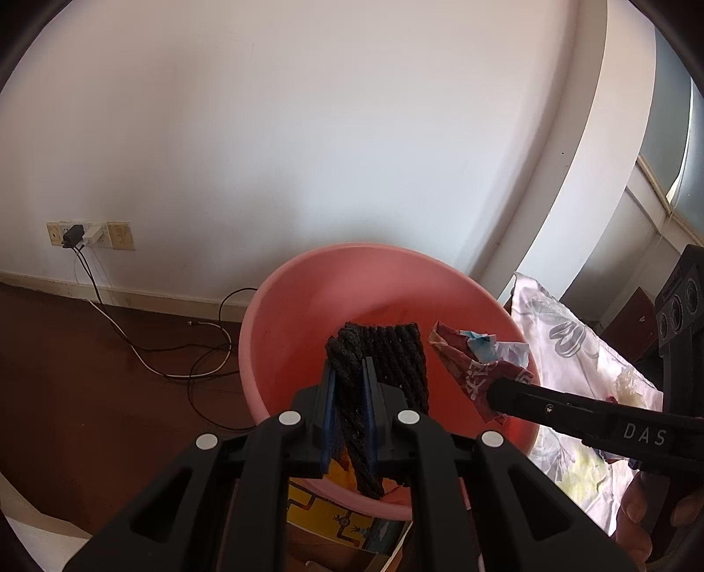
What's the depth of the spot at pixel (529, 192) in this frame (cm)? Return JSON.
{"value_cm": 52.8}
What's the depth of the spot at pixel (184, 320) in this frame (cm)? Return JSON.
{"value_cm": 72.3}
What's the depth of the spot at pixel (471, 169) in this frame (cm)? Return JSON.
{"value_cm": 51.5}
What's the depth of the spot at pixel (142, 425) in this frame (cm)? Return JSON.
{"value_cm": 47.6}
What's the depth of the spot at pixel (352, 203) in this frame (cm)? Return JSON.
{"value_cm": 56.8}
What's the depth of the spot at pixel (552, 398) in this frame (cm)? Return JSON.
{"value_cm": 9.9}
